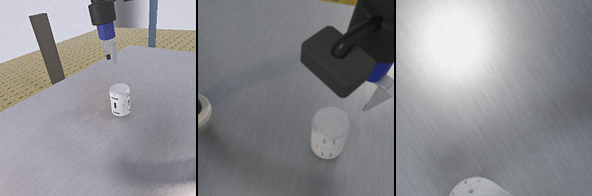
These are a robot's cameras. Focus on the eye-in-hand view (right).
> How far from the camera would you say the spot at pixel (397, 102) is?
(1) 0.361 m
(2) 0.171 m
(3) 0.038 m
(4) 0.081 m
1
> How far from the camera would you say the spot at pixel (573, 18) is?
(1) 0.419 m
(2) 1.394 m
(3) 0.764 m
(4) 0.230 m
1
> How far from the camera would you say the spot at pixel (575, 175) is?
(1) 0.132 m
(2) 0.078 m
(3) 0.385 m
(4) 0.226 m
3
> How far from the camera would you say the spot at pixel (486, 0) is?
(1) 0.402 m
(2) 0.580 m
1
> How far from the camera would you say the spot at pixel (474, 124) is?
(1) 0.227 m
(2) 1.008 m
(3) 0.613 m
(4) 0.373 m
4
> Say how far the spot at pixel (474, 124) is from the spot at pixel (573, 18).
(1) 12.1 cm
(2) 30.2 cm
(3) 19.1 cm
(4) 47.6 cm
3
